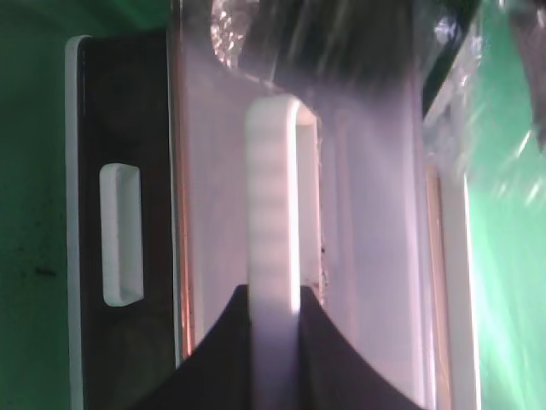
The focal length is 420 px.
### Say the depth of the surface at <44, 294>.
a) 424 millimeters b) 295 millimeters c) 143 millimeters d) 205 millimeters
b)

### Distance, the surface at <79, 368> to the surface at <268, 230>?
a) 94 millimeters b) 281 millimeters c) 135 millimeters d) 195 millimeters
b)

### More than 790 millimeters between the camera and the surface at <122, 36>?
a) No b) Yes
a)

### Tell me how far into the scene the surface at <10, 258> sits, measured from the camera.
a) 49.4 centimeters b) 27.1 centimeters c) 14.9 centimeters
b)

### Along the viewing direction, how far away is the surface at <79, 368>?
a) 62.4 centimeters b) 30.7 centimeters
b)

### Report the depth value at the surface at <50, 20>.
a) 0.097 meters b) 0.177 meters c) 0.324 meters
c)

